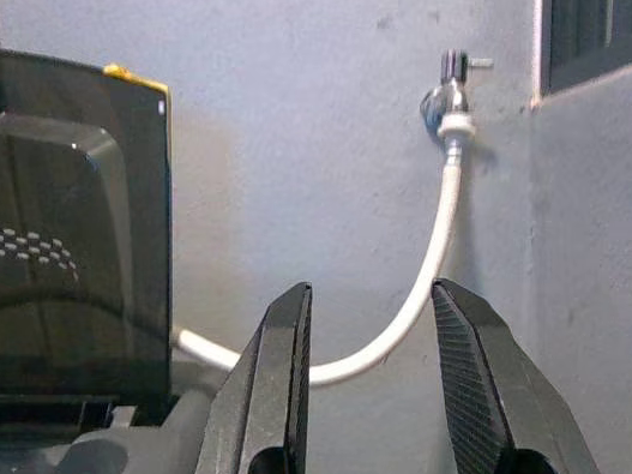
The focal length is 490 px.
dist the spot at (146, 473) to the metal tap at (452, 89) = 45.6 cm
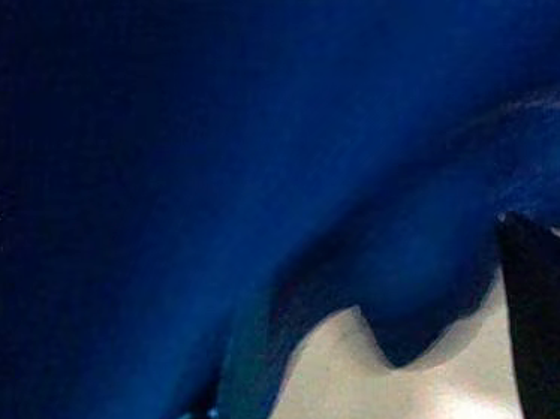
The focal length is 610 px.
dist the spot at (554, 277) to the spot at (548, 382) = 1.4 cm
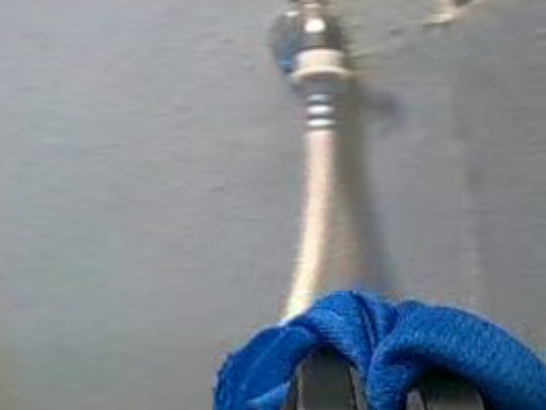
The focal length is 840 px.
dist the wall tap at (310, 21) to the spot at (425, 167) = 13.5 cm
